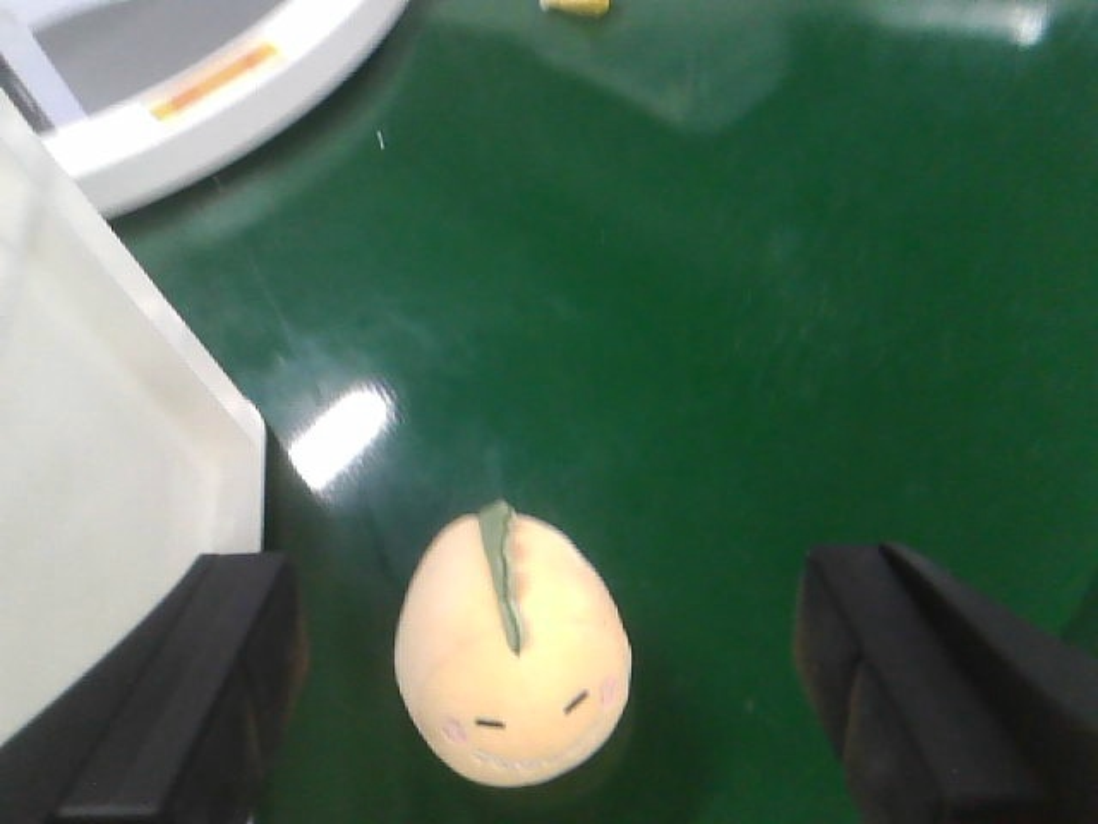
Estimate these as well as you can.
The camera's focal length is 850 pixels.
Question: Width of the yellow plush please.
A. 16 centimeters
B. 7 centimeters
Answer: B

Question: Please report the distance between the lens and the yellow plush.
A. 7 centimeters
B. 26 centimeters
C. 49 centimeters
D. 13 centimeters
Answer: B

